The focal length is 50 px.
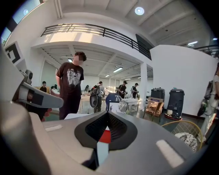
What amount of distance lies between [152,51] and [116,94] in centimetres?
352.3

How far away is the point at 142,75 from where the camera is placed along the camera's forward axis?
224.8 centimetres

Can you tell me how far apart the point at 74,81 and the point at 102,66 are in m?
3.31

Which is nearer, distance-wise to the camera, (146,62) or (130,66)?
(146,62)

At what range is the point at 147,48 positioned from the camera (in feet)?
8.66

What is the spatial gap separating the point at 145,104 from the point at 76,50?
4.32 metres

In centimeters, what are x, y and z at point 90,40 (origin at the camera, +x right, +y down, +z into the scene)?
(-59.6, -148.8, 130.6)

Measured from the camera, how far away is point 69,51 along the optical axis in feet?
6.37

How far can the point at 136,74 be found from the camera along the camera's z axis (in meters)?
4.40

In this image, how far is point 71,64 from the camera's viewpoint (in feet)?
2.47

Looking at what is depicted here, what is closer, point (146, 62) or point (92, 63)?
point (146, 62)

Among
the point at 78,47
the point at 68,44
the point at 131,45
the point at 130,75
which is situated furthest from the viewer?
the point at 130,75

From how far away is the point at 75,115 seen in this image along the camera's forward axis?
1.472 ft

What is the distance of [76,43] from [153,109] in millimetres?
3180

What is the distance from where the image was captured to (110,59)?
2.50 meters

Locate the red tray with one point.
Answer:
[105, 135]

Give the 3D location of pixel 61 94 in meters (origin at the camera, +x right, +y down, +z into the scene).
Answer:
(-0.744, 0.137, 0.639)

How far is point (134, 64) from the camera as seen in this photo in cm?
292.9
